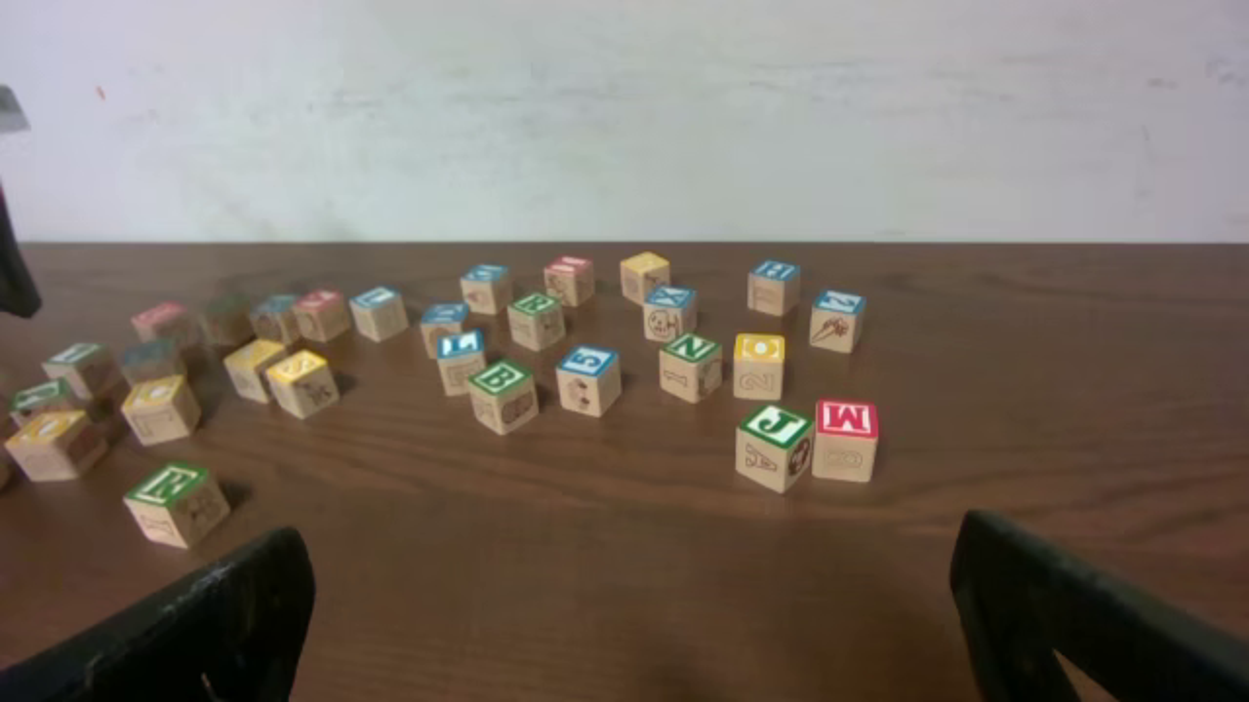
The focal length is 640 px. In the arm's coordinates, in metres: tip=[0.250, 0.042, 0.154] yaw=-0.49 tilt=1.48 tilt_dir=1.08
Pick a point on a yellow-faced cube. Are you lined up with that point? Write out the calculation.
Yellow-faced cube: at (762, 348)
Going straight down, the gripper lands: below the picture
Offset right in the picture ≈ 0.077 m
Offset up in the picture ≈ 0.276 m
Picture right, in the arm's axes = (cos(yaw), sin(yaw)) = (cos(-0.49), sin(-0.49)) = (0.882, -0.471)
Picture up, in the arm's axes = (-sin(yaw), cos(yaw)) = (0.471, 0.882)
Move = offset right · picture right + offset up · picture up = 0.077 · (0.882, -0.471) + 0.276 · (0.471, 0.882) = (0.198, 0.207) m
Goal = tip + move = (0.250, 0.042) + (0.198, 0.207) = (0.448, 0.249) m
Length of the move = √(0.198² + 0.207²) = 0.286 m
Lined up (within 0.02 m)? 0.286 ≥ 0.02, so no
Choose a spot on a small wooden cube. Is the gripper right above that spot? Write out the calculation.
Small wooden cube: at (773, 431)
Going straight down, the gripper lands: below the picture
Offset right in the picture ≈ 0.068 m
Offset up in the picture ≈ 0.196 m
Picture right, in the arm's axes = (cos(yaw), sin(yaw)) = (cos(-0.49), sin(-0.49)) = (0.882, -0.471)
Picture up, in the arm's axes = (-sin(yaw), cos(yaw)) = (0.471, 0.882)
Move = offset right · picture right + offset up · picture up = 0.068 · (0.882, -0.471) + 0.196 · (0.471, 0.882) = (0.152, 0.141) m
Goal = tip + move = (0.250, 0.042) + (0.152, 0.141) = (0.402, 0.183) m
Length of the move = √(0.152² + 0.141²) = 0.207 m
Lined up (within 0.02 m)? 0.207 ≥ 0.02, so no
